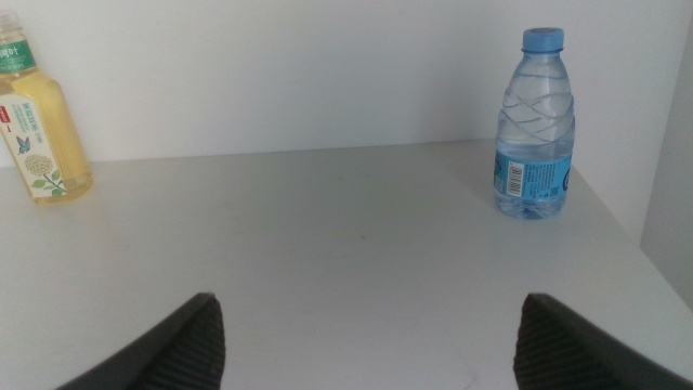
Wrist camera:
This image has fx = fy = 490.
Question: Which half of the picture would contain the bottle near 535,135, right or left, after a flip that keeps the top and bottom edges where they are?
1) right 2) left
Answer: 2) left

Question: For someone standing behind the camera and looking the same way, is the bottle near 535,135 to their left or right?
1) left 2) right
Answer: 2) right

